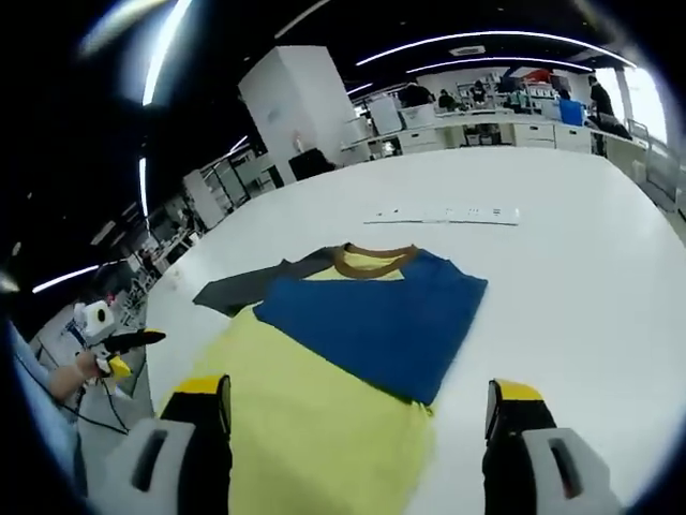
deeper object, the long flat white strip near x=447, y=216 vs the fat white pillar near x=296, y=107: The fat white pillar
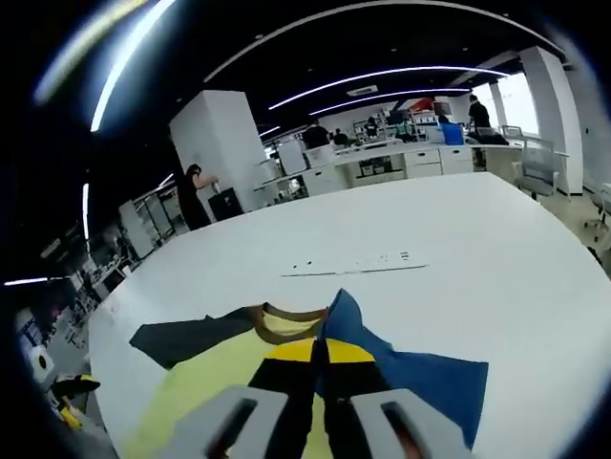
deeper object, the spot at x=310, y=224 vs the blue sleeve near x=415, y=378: The spot at x=310, y=224
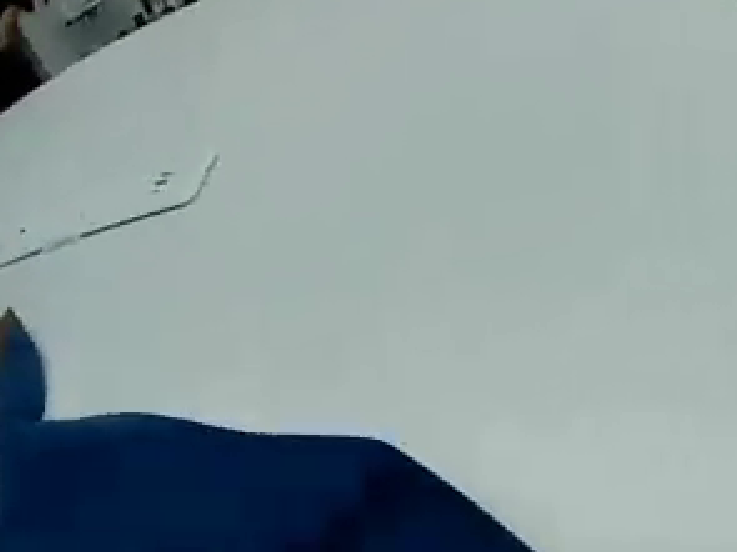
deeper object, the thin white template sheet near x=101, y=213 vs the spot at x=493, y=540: The thin white template sheet near x=101, y=213
